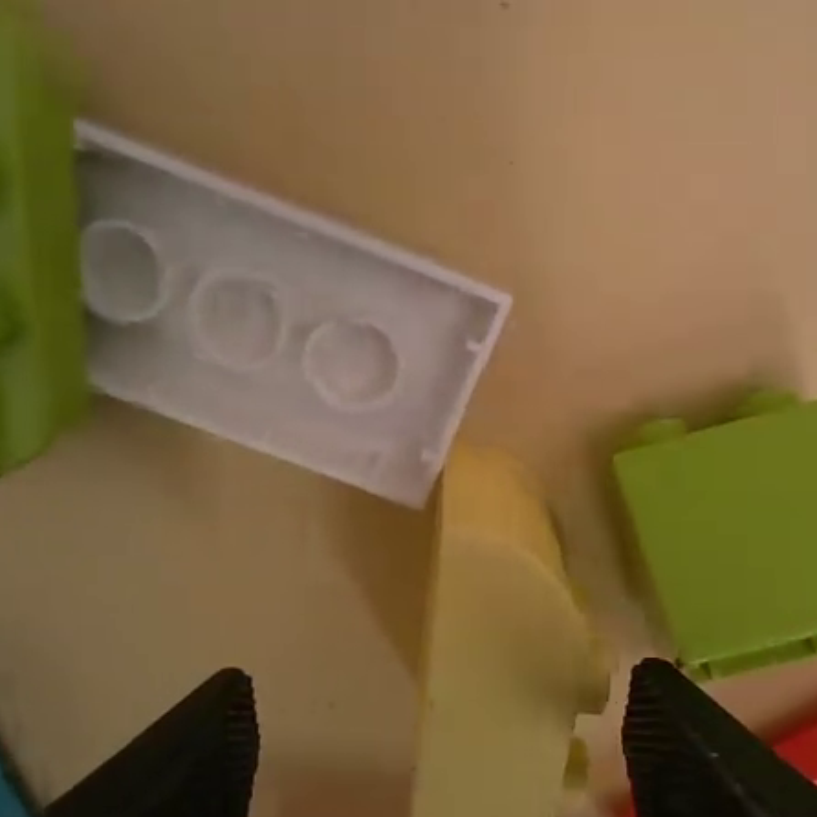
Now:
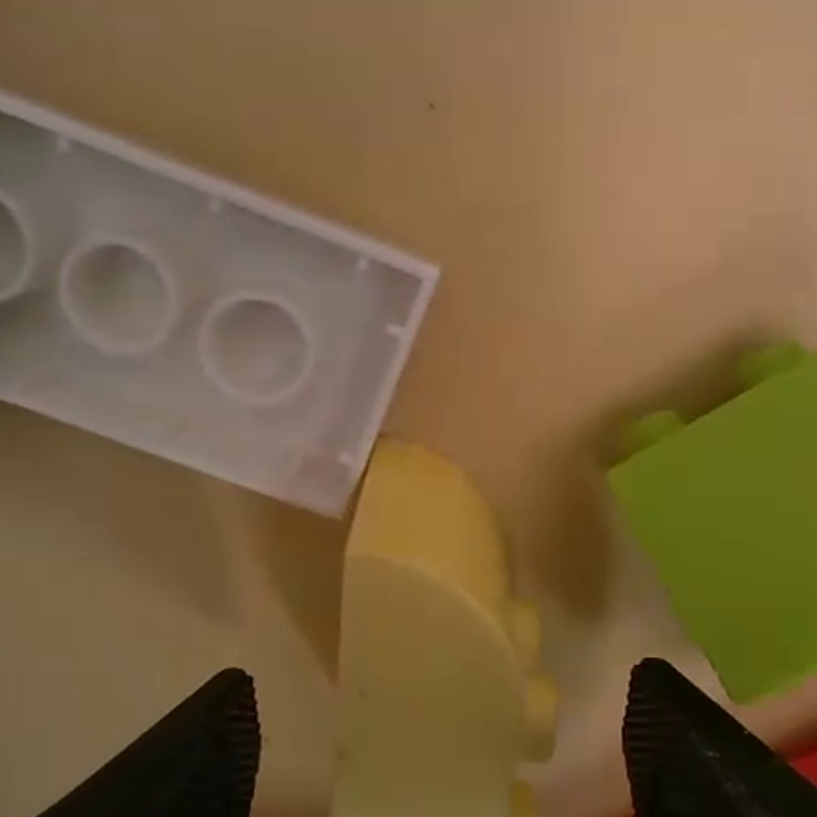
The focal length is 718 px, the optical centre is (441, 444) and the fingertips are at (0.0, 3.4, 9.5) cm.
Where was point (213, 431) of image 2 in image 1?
[314, 433]
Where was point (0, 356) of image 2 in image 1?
[136, 368]
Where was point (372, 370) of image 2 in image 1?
[452, 381]
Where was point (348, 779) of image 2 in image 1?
[434, 727]
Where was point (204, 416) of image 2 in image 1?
[306, 421]
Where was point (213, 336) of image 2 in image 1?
[316, 353]
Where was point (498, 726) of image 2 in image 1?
[559, 684]
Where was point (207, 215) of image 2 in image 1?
[317, 251]
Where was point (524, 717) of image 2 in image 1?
[581, 676]
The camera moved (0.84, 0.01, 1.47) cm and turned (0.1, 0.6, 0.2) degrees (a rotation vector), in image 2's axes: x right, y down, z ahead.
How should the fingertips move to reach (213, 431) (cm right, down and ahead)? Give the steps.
Same point in image 1: (314, 433)
Lens distortion: small
Corrected for the turn = (314, 433) rotated by (-0.1, -0.6, -0.2) degrees = (306, 435)
Disparity in x = 306 − 213 = 93 px
Pixels from centre = 306 − 441 = -135 px
Depth = (focal length × move right − pixels from centre × move ahead) ÷ disparity = (718 × 0.84 − (-135) × 1.47) ÷ 93 = (603.12 − (-198.45)) ÷ 93 = 801.57 ÷ 93 = 8.6 cm
Right of the camera = (x − centre x) × depth ÷ focal length = (213 − 441) × 8.6 ÷ 718 = -2.7 cm
Down from the camera = (y − centre y) × depth ÷ focal length = (431 − 444) × 8.6 ÷ 718 = -0.2 cm
From the fingertips = (right, down, depth) − fingertips = (-2.7, -0.2, 8.6) − (0.0, 3.4, 9.5) = (-2.7, -3.6, -0.9) cm
Between the fingers? no
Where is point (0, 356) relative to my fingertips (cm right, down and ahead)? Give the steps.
Same point in image 1: (136, 368)
Lens distortion: small
Corrected for the turn = (136, 368) rotated by (-0.1, -0.6, -0.2) degrees = (127, 370)
Disparity in x = 127 − 0 = 127 px
Pixels from centre = 127 − 441 = -314 px
Depth = (focal length × move right − pixels from centre × move ahead) ÷ disparity = (718 × 0.84 − (-314) × 1.47) ÷ 127 = (603.12 − (-461.58)) ÷ 127 = 1064.7 ÷ 127 = 8.4 cm
Right of the camera = (x − centre x) × depth ÷ focal length = (0 − 441) × 8.4 ÷ 718 = -5.2 cm
Down from the camera = (y − centre y) × depth ÷ focal length = (356 − 444) × 8.4 ÷ 718 = -1.0 cm
From the fingertips = (right, down, depth) − fingertips = (-5.2, -1.0, 8.4) − (0.0, 3.4, 9.5) = (-5.2, -4.4, -1.1) cm
Between the fingers? no
